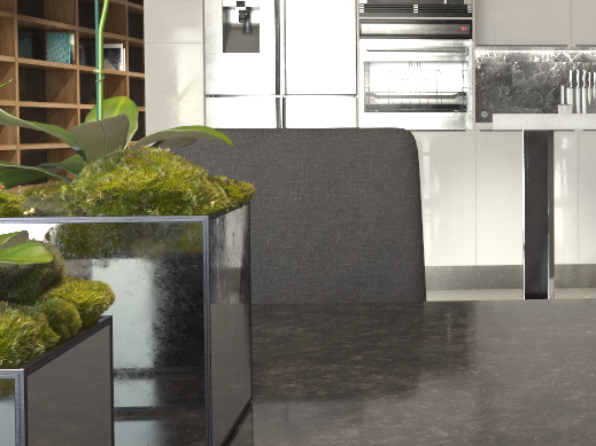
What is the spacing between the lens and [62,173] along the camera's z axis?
8851 mm

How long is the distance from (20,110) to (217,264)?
8.14m

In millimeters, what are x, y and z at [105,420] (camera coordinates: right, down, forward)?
(-86, 90, 499)

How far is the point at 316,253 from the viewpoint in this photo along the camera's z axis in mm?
1439

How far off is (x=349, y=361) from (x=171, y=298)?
30 centimetres

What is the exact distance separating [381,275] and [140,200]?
2.75 feet

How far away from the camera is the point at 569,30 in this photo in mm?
5978

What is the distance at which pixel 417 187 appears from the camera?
1450 millimetres

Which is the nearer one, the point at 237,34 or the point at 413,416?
the point at 413,416

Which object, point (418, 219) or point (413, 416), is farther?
point (418, 219)

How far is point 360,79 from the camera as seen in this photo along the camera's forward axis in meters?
5.91

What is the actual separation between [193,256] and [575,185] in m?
5.46

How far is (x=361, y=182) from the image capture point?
4.74 ft

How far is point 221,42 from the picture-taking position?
5988mm

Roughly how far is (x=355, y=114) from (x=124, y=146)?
5325mm

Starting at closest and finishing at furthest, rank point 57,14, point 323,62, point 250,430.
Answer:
point 250,430, point 323,62, point 57,14

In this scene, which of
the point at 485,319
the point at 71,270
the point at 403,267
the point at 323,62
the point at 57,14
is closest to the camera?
the point at 71,270

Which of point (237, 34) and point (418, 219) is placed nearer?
point (418, 219)

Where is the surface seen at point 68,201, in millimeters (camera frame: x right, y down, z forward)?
(-136, -14, 653)

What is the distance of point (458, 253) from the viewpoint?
5931mm

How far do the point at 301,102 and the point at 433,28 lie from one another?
2.91 ft

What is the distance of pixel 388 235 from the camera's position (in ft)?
4.70

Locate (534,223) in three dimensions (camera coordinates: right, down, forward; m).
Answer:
(0.59, 0.00, 2.51)
